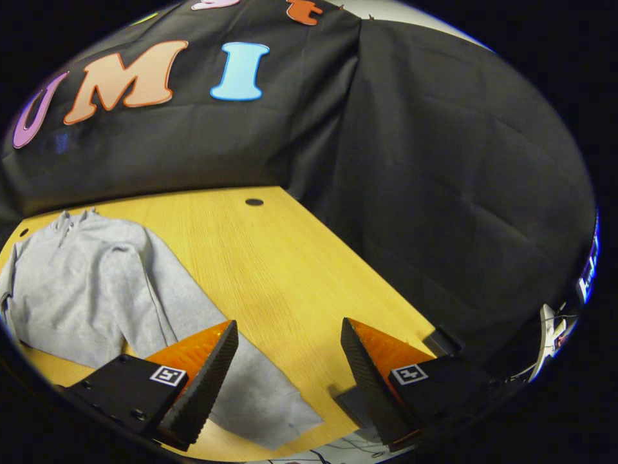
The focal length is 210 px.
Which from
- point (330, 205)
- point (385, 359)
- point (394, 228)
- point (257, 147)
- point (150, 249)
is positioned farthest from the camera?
point (330, 205)

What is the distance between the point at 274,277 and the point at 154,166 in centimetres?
54.9

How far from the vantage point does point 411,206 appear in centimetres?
69.8

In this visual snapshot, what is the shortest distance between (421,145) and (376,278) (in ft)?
1.921

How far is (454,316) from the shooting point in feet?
1.974

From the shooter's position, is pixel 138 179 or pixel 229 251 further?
pixel 138 179

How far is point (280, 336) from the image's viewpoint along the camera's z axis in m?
0.242

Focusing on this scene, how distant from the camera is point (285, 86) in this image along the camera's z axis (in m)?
0.565

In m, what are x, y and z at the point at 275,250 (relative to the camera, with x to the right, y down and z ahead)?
(-0.068, 0.042, 0.414)

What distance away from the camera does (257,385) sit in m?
0.162

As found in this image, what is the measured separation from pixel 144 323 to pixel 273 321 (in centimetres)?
18.3

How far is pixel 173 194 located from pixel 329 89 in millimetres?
786

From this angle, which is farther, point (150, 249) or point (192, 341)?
point (150, 249)

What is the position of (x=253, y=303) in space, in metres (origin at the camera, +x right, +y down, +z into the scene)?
(-0.080, 0.121, 0.283)

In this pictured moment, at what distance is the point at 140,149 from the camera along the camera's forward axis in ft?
1.390

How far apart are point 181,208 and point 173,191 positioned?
0.154 metres

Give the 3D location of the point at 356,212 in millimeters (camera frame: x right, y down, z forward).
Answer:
(203, -95, 867)

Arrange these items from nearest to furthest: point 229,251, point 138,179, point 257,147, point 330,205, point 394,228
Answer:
point 229,251 < point 138,179 < point 257,147 < point 394,228 < point 330,205

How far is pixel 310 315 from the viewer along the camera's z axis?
0.935 feet

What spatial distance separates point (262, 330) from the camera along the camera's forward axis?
0.244m

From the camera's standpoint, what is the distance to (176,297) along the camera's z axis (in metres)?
0.244

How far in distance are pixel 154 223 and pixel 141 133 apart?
1.118 feet

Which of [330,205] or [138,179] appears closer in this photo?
[138,179]
